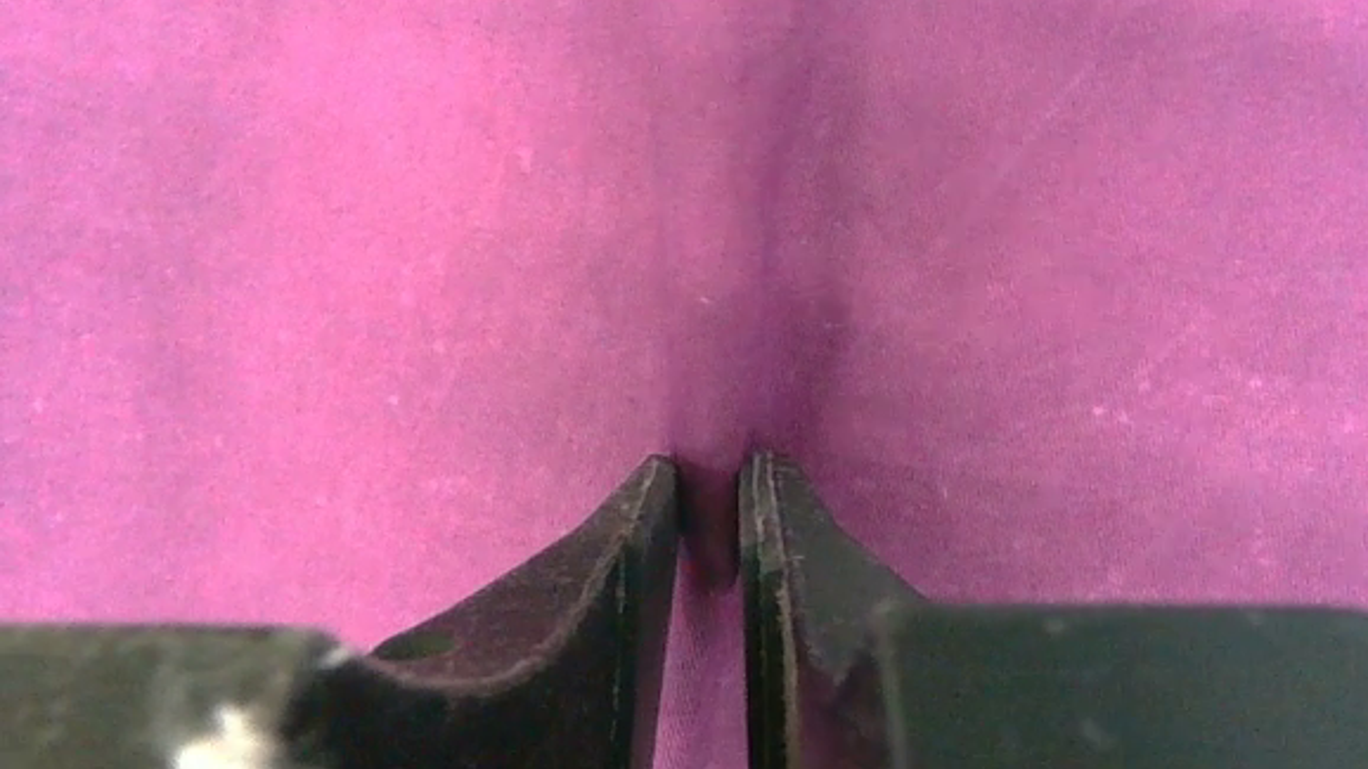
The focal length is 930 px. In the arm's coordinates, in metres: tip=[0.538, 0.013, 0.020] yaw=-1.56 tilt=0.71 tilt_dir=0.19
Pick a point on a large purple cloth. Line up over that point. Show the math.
Large purple cloth: pixel (465, 166)
Where the gripper would land: (708, 470)
Gap right in the image ≈ -0.037 m
Gap up in the image ≈ 0.048 m
Image right, in the arm's axes = (cos(yaw), sin(yaw)) = (cos(-1.56), sin(-1.56)) = (0.011, -1.000)
Image up, in the arm's axes = (-sin(yaw), cos(yaw)) = (1.000, 0.011)
Move = gap right × image right + gap up × image up = -0.037 × (0.011, -1.000) + 0.048 × (1.000, 0.011) = (0.048, 0.038) m
Target = tip + move = (0.538, 0.013) + (0.048, 0.038) = (0.586, 0.051) m
Distance to move = √(0.048² + 0.038²) = 0.061 m
Lined up to begin with (within 0.02 m)? 0.061 ≥ 0.02, so no
